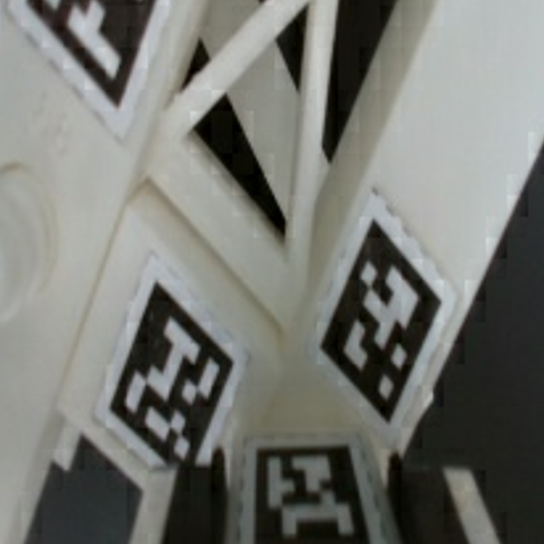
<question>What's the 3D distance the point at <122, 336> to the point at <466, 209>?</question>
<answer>About 3.6 inches, straight-line.</answer>
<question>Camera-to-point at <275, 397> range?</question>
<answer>The camera is 4.4 inches from the point at <275, 397>.</answer>
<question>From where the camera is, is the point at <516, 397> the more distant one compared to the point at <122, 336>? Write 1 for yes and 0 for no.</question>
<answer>1</answer>
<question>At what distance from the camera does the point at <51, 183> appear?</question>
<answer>Somewhere near 4.1 inches.</answer>
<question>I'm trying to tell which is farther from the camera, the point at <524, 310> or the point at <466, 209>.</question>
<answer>The point at <524, 310> is more distant.</answer>
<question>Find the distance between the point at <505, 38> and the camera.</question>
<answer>4.0 inches, roughly.</answer>
